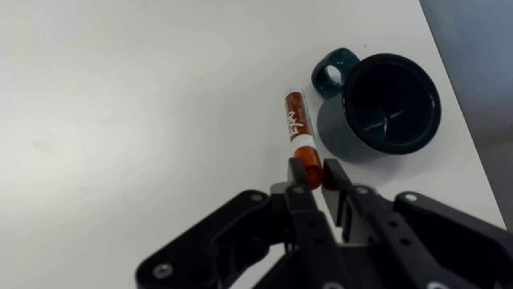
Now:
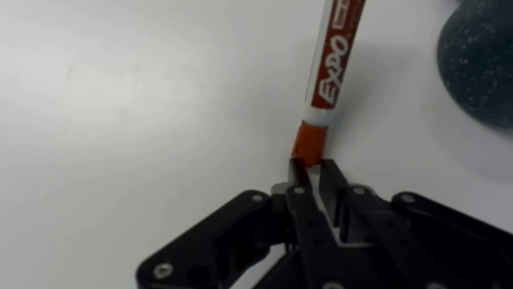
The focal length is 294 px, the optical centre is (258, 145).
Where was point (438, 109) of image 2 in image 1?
hidden
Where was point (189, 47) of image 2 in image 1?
[187, 164]
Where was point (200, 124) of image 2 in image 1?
[205, 205]
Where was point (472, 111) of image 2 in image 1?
[342, 158]
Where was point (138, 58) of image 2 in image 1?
[160, 178]
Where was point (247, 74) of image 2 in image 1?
[222, 170]
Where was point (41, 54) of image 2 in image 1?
[105, 192]
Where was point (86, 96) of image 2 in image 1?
[138, 208]
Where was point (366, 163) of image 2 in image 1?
hidden
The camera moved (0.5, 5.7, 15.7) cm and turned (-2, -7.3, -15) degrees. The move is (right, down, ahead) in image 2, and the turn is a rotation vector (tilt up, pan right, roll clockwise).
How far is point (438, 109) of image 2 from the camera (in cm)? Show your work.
Same point in image 1: hidden, so can't triangulate
Depth by eye ~ 19.3 cm
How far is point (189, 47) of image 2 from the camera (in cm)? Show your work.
Same point in image 1: (187, 164)
Lens distortion: small
Without the rotation = (187, 164) rotated by (2, 7.3, 15) degrees = (224, 140)
Parallax in y = 140 - 47 = 93 px
Pixels from centre = 140 - 145 = -5 px
Depth = (focal length * move down - pixels from centre * move ahead) / parallax = (294 * 5.7 - (-5) * 15.7) / 93 = (1675.8 - (-78.5)) / 93 = 1754.3 / 93 = 18.9 cm
